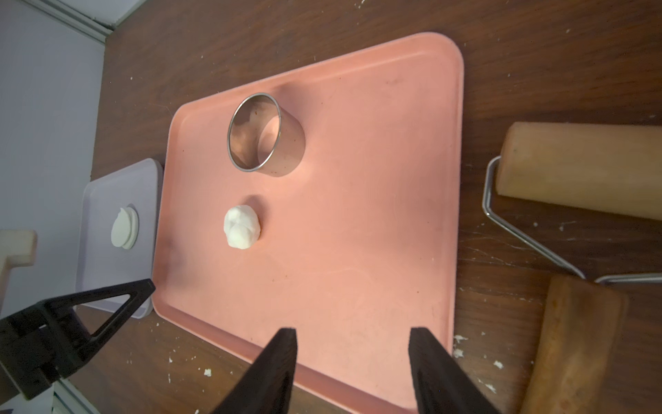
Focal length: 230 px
If a robot mixed up left and right and fetched what it thought was the left one of the tan wooden roller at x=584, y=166 and the white dough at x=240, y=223 in this image, which would it bring, the tan wooden roller or the white dough?
=> the tan wooden roller
If the white dough and the tan wooden roller were accidentally swapped, on which side of the tan wooden roller would the white dough then be, left or right?
=> right
A tally swapped the sizes of the two items. Which item, the pink tray at x=345, y=272 or the white dough, did it record as the small one?
=> the pink tray
Suppose a drawer is sized exactly for the white dough. Could the pink tray at x=345, y=272 go in it?
=> no
